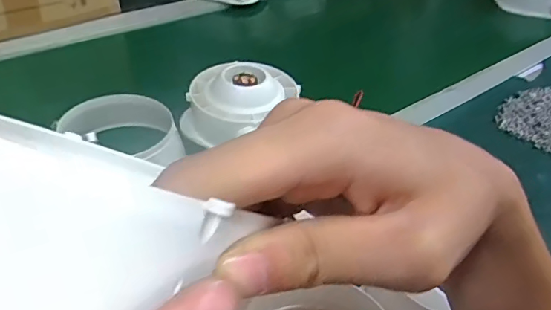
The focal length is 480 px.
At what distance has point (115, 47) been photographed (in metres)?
0.842

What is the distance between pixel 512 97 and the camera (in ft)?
2.216

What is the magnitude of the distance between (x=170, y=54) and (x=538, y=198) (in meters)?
0.649

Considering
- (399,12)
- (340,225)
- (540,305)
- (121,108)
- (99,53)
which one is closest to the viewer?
(340,225)

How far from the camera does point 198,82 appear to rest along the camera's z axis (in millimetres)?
616

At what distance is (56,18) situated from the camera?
2.472 feet

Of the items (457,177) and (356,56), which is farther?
(356,56)

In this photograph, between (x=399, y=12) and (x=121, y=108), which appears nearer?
(x=121, y=108)

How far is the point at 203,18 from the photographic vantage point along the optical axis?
0.882 metres

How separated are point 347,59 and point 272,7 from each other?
0.290m

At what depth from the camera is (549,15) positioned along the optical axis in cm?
90.4

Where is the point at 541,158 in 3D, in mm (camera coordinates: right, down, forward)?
(338, 4, 577)

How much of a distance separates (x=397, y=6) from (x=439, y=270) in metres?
1.377

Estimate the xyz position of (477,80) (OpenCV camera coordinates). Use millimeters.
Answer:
(298, -110, 690)

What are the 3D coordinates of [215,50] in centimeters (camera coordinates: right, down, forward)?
(-10.4, -18.8, 90.7)

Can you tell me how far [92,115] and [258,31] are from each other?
0.455 m

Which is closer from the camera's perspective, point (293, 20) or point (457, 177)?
point (457, 177)

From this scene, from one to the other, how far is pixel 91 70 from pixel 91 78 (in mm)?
12

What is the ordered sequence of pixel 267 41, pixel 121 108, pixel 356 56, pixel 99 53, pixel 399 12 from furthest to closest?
pixel 399 12, pixel 356 56, pixel 267 41, pixel 99 53, pixel 121 108

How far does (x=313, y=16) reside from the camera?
1.045m

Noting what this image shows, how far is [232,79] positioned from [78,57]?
0.360 metres

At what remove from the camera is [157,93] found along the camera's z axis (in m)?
0.901

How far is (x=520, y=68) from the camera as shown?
2.402 ft
